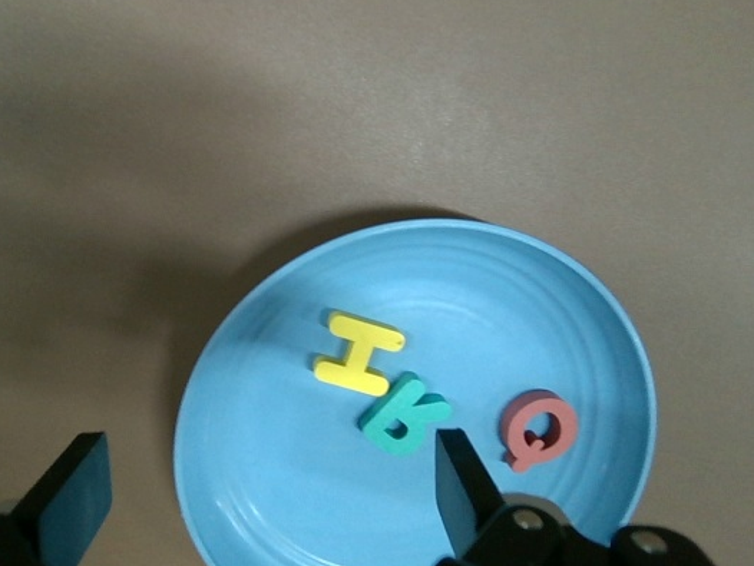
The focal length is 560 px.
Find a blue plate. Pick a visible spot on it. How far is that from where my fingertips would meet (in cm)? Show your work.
Where the fingertips would meet: at (273, 437), depth ≈ 16.4 cm
Blue plate: at (280, 464), depth ≈ 23.7 cm
Ahead = object depth − fingertip depth = 23.7 − 16.4 = 7.3 cm
Right of the fingertips ≈ -0.2 cm
Down from the fingertips ≈ 3.9 cm
Total distance = √(ahead² + right² + down²) = √(7.3² + (-0.2)² + 3.9²) = 8.3 cm
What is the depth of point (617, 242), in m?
0.237
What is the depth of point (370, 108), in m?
0.217
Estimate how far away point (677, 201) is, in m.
0.236
